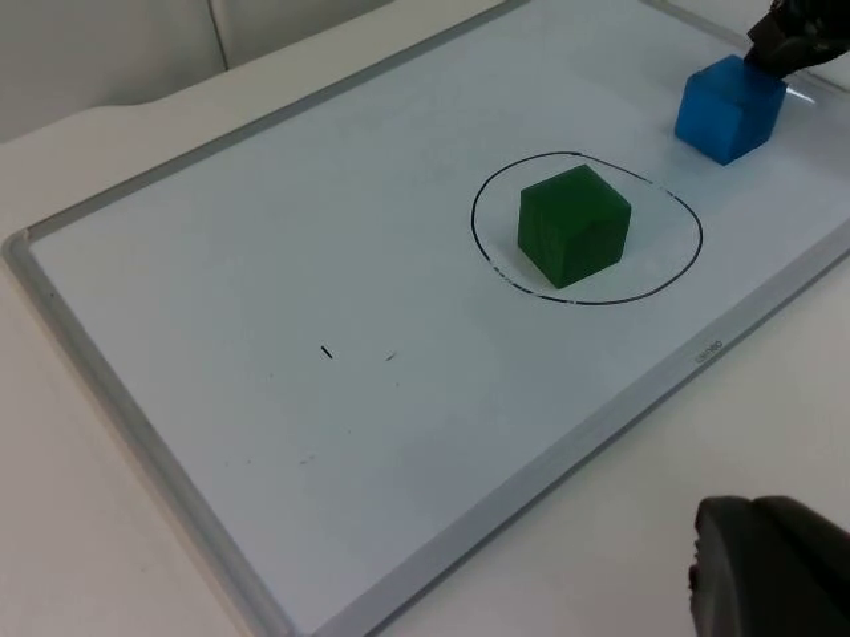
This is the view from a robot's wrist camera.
The blue cube at (731,109) doesn't move. Which way, right or left, does the green cube at (574,218) need to travel in the image to reach it? Return JSON. -> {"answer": "right"}
For moving the circle to the blue cube at (731,109), state the direction in the image: up or down. Return JSON. -> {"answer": "up"}
what's the camera-frame offset from the circle at (666,238) to the green cube at (574,218) (left/right, up/down, forward/back)? Give it in inches. Positive means right and down and forward. Return JSON. -> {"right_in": -2.8, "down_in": -0.2, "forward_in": -2.3}
Is the green cube at (574,218) thinner than 4 inches across? Return JSON. -> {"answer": true}
